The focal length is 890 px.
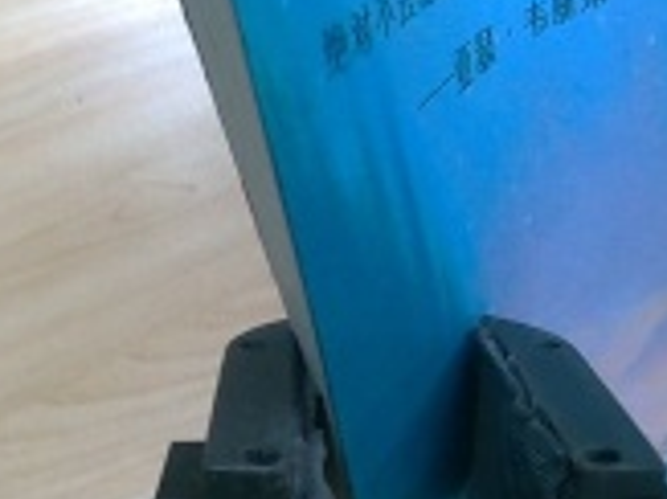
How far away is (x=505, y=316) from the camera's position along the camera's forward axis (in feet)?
0.34

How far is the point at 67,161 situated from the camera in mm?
318

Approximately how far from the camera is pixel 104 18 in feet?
1.23

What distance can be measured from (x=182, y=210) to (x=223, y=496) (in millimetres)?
245

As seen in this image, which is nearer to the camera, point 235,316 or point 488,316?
point 488,316

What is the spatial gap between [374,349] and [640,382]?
0.222ft

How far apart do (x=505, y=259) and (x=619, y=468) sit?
0.03m

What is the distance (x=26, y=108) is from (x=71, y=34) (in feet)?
0.15

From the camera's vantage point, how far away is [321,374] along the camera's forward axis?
88 mm

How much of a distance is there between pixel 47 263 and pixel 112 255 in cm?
2.1

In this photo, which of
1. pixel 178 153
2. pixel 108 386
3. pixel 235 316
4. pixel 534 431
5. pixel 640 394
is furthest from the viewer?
pixel 178 153

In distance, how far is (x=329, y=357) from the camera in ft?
0.28

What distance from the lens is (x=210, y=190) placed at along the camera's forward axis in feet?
1.05

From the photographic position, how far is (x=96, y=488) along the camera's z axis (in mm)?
238

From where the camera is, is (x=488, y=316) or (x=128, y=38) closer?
(x=488, y=316)

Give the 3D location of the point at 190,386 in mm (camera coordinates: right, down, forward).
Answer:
(-44, 42, 265)

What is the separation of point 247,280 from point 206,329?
2.5 cm

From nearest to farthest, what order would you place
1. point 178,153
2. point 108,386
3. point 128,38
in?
1. point 108,386
2. point 178,153
3. point 128,38

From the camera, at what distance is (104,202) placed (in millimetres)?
308

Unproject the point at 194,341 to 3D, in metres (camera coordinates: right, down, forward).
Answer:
(-0.044, 0.029, 0.277)

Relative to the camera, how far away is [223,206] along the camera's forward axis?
12.50 inches

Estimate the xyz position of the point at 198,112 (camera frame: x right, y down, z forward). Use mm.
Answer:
(-52, -52, 347)

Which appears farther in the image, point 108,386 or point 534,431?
point 108,386
